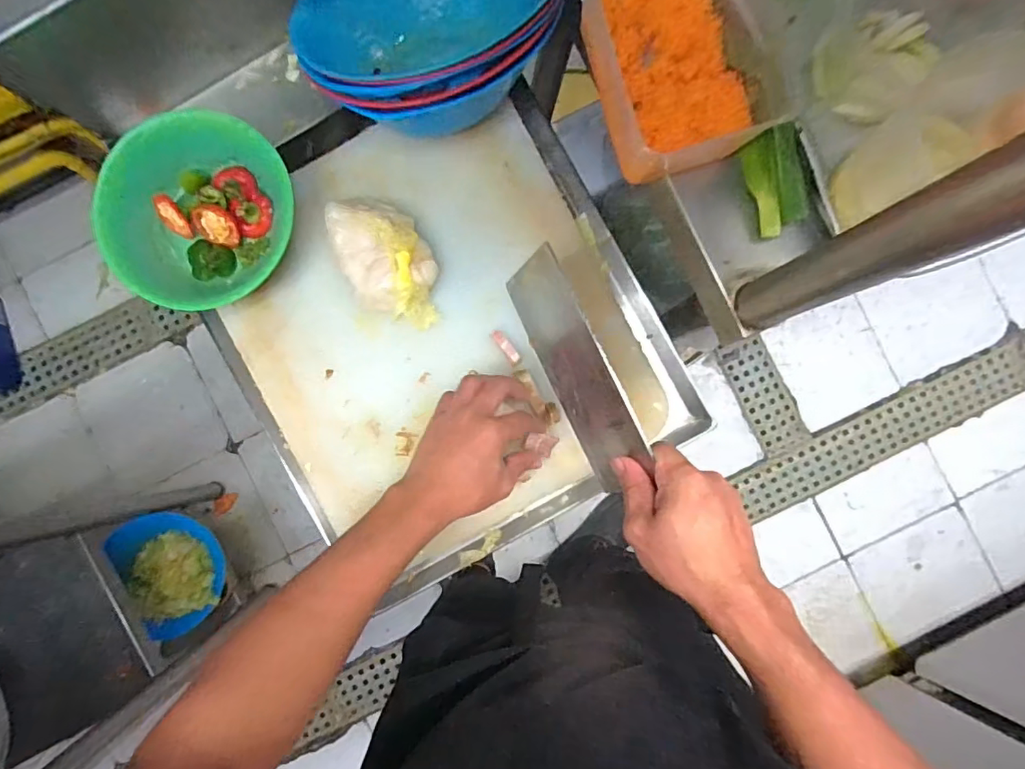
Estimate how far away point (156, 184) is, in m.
0.46
